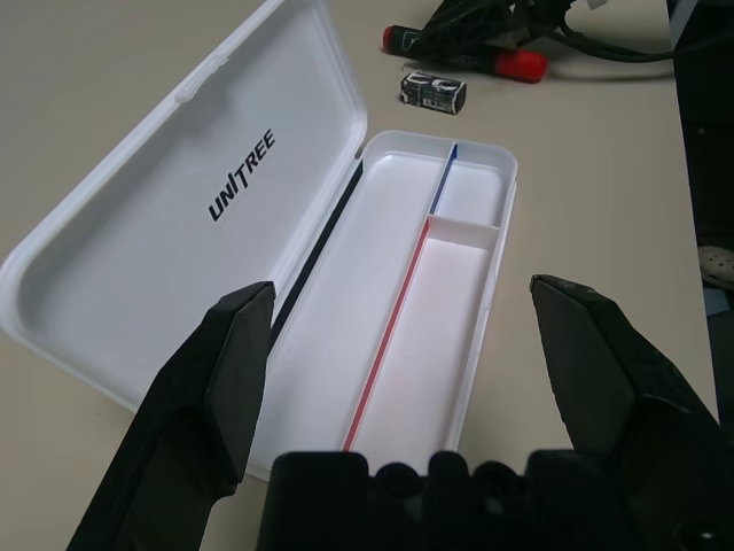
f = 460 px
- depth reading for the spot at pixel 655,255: 222 millimetres
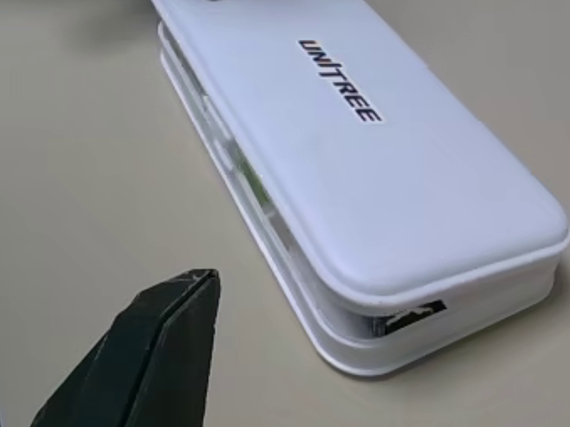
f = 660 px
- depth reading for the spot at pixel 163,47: 292 millimetres
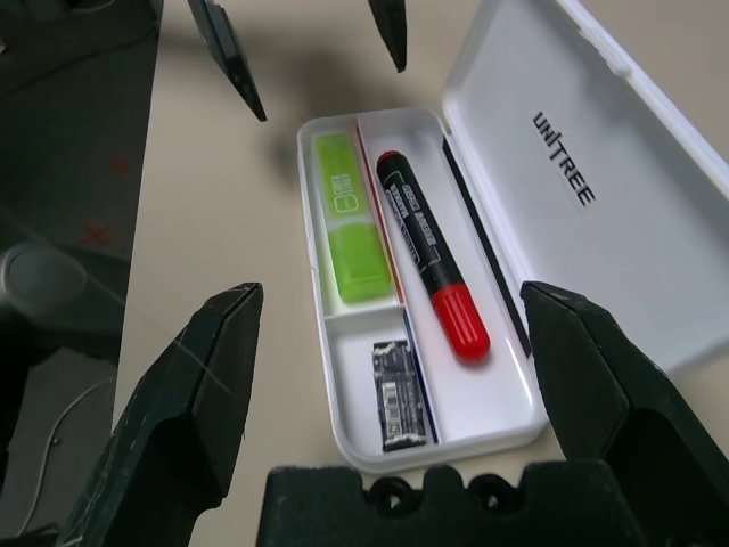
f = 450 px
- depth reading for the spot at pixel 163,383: 80 millimetres
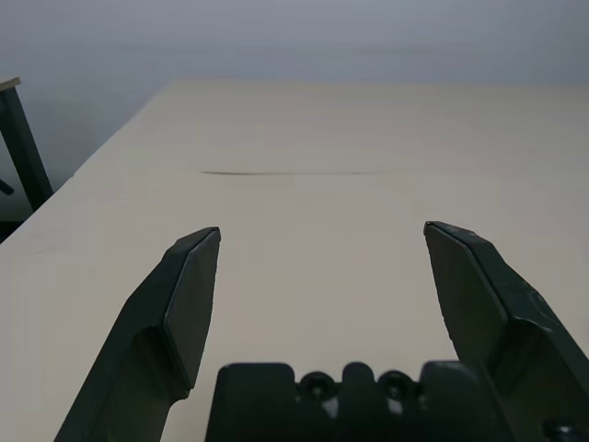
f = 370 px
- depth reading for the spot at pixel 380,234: 347 millimetres
